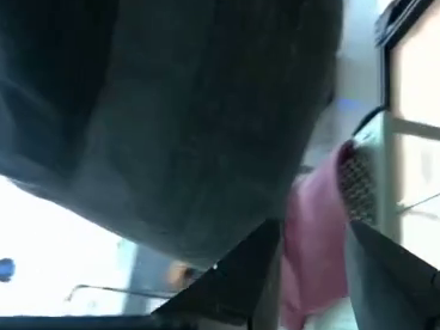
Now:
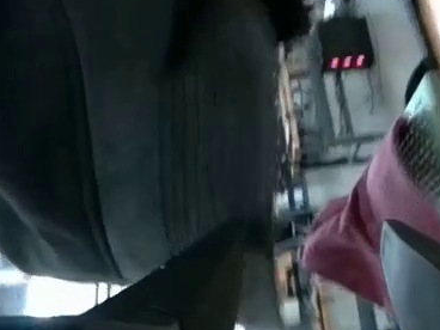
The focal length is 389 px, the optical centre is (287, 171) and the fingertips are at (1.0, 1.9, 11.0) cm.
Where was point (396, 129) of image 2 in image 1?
[342, 149]
